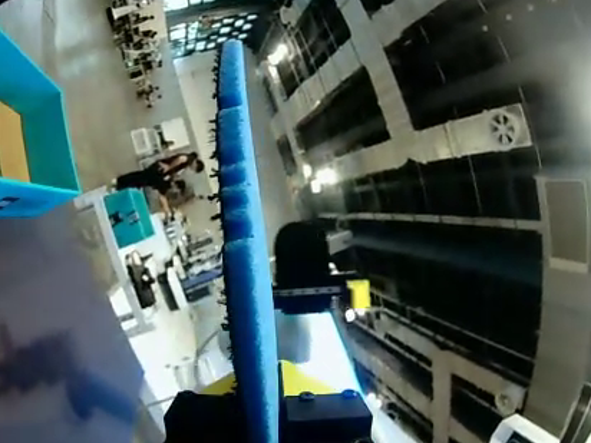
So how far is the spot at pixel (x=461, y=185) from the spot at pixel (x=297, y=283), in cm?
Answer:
~566.4 cm
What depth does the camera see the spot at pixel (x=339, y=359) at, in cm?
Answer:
About 200.2 cm from the camera.
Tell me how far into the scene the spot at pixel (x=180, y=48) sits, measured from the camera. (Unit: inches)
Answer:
301.4 in, roughly.
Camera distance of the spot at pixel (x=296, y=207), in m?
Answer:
I'd say 8.801 m.
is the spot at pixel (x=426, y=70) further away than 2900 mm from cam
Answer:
Yes.
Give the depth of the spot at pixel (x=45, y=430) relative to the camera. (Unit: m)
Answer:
I'd estimate 0.278 m.
